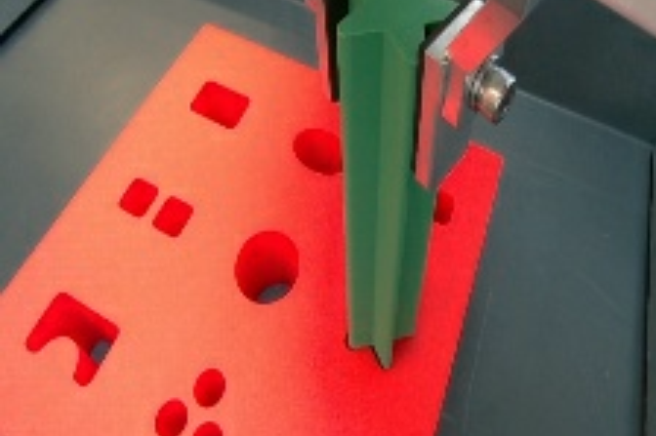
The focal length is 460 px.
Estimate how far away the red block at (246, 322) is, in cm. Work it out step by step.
Actual size ≈ 22.8 cm
Endpoints: (52, 232), (437, 411)
Size in pixels = sqrt((437 - 52)^2 + (411 - 232)^2) = 425 px
Distance from the camera = focal length * actual size / size in pixels = 460 * 22.8 / 425 = 24.7 cm
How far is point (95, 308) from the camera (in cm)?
24.3
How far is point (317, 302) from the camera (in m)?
0.25
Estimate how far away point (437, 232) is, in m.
0.28
